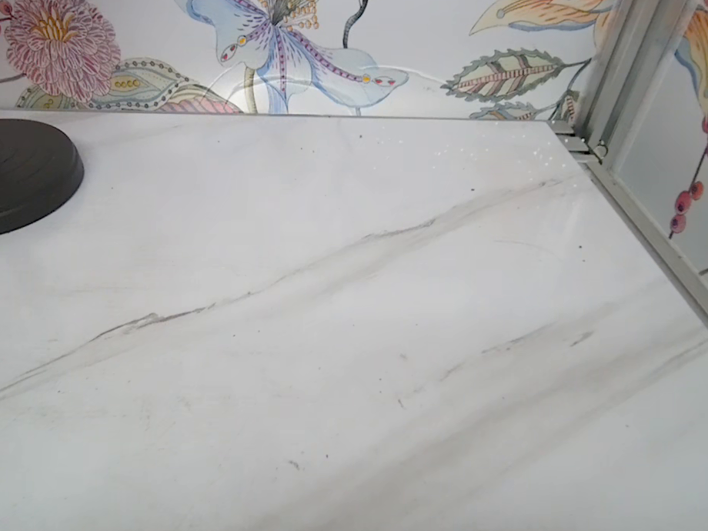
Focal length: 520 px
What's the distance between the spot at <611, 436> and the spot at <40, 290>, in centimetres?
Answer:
28.0
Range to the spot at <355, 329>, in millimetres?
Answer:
259
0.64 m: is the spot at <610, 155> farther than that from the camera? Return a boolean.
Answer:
false
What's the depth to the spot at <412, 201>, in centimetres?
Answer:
34.9
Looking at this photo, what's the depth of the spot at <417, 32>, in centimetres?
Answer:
45.7
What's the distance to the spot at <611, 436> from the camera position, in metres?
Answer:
0.230
